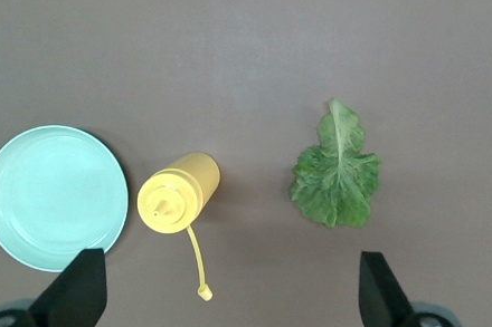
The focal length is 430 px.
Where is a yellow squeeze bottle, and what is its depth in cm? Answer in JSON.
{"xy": [174, 195], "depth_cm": 42.5}
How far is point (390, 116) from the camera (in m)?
0.589
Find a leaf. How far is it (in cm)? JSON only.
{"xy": [333, 188], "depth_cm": 57.7}
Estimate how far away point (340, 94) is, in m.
0.591
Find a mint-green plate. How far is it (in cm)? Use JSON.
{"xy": [55, 198], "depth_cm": 59.5}
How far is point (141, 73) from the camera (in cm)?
59.7
